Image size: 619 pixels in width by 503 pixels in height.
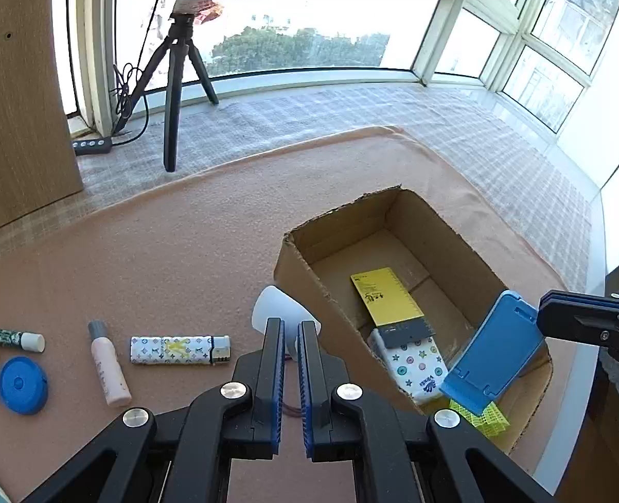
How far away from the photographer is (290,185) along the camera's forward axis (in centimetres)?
38.5

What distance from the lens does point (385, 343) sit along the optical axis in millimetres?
248

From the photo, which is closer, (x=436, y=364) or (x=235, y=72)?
(x=436, y=364)

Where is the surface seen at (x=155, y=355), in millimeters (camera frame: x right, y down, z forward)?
(-118, 81, 215)

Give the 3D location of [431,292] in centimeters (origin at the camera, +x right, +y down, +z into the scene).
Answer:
(13.5, 4.6, 33.0)

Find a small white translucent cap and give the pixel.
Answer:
(275, 311)

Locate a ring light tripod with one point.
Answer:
(175, 82)

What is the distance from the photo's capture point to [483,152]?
2.123 ft

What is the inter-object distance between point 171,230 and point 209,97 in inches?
10.96

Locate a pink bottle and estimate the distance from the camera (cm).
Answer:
(108, 364), 19.0 cm

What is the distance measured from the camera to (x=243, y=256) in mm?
305

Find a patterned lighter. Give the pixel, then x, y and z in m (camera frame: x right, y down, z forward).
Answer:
(179, 350), at (-0.100, 0.077, 0.223)

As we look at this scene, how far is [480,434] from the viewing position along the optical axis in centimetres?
6.1

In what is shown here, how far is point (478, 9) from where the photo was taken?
0.735 metres

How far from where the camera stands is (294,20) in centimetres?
50.5

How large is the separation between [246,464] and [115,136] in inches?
17.32

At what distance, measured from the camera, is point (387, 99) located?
2.227ft

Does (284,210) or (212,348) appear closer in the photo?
(212,348)

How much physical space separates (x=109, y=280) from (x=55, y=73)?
0.223 meters

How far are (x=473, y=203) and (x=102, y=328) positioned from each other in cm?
53.3

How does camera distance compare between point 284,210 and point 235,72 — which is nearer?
point 284,210

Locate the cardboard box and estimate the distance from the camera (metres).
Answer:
[305, 274], 0.237 metres

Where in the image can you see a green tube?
(12, 339)
